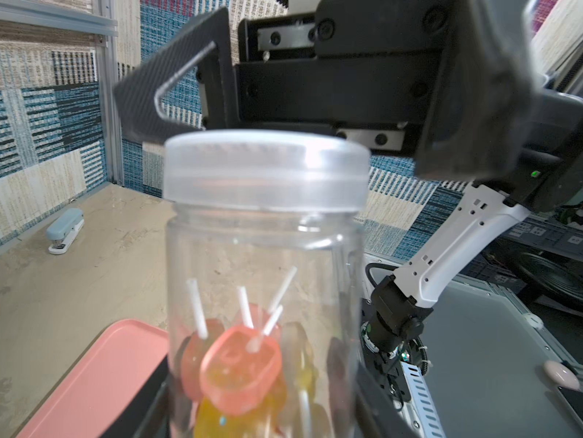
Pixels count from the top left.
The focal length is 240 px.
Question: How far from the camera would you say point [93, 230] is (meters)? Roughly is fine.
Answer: 0.51 m

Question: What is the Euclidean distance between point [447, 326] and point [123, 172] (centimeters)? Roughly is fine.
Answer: 96 cm

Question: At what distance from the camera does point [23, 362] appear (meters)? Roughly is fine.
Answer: 0.30 m

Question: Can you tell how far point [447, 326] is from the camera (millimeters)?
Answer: 630 mm

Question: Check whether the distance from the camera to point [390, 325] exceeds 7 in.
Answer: yes

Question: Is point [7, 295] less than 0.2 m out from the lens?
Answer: no

